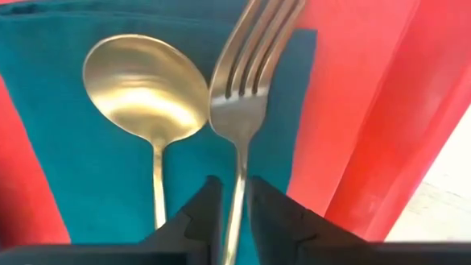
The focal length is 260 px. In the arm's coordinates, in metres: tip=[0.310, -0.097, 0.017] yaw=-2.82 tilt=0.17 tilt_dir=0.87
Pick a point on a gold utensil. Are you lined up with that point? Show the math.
Gold utensil: at (253, 49)
Going straight down, the gripper lands at: (242, 168)
Gap right in the image ≈ 0.001 m
Gap up in the image ≈ 0.053 m
Image right, in the arm's axes = (cos(yaw), sin(yaw)) = (cos(-2.82), sin(-2.82)) = (-0.949, -0.316)
Image up, in the arm's axes = (-sin(yaw), cos(yaw)) = (0.316, -0.949)
Move = gap right * image right + gap up * image up = 0.001 * (-0.949, -0.316) + 0.053 * (0.316, -0.949) = (0.016, -0.051) m
Target = tip + move = (0.310, -0.097) + (0.016, -0.051) = (0.326, -0.148) m
Distance to move = sqrt(0.016^2 + (-0.051)^2) = 0.053 m
Lined up (within 0.02 m)? 0.053 >= 0.02, so no
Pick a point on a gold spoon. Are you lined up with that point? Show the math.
Gold spoon: at (146, 85)
Going straight down, the gripper lands at: (242, 168)
Gap right in the image ≈ -0.043 m
Gap up in the image ≈ 0.039 m
Image right, in the arm's axes = (cos(yaw), sin(yaw)) = (cos(-2.82), sin(-2.82)) = (-0.949, -0.316)
Image up, in the arm's axes = (-sin(yaw), cos(yaw)) = (0.316, -0.949)
Move = gap right * image right + gap up * image up = -0.043 * (-0.949, -0.316) + 0.039 * (0.316, -0.949) = (0.053, -0.023) m
Target = tip + move = (0.310, -0.097) + (0.053, -0.023) = (0.363, -0.120) m
Distance to move = sqrt(0.053^2 + (-0.023)^2) = 0.058 m
Lined up (within 0.02 m)? 0.058 >= 0.02, so no
